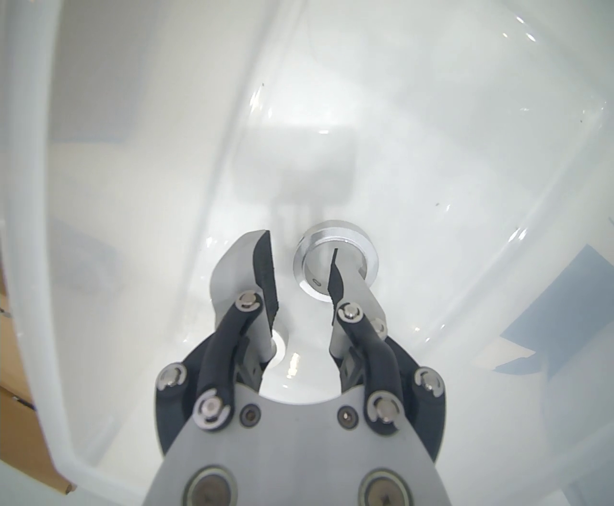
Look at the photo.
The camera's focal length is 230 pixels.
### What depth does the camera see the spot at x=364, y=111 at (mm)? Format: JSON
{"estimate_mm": 114}

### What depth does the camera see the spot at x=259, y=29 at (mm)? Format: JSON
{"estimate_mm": 104}

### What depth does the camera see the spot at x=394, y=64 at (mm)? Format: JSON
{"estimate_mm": 105}

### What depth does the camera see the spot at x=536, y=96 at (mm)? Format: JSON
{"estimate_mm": 103}

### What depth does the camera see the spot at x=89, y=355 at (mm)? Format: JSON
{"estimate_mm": 207}

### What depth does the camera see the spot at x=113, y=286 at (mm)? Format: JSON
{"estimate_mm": 171}

